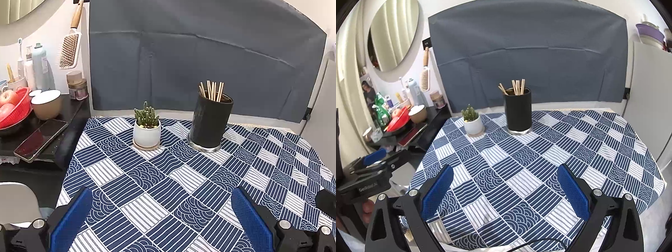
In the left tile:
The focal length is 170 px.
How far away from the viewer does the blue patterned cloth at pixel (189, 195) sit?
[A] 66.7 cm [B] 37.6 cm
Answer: [B] 37.6 cm
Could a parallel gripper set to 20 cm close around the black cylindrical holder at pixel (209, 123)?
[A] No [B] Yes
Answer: [B] Yes
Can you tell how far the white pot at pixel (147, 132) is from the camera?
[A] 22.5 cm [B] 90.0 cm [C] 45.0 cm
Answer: [C] 45.0 cm
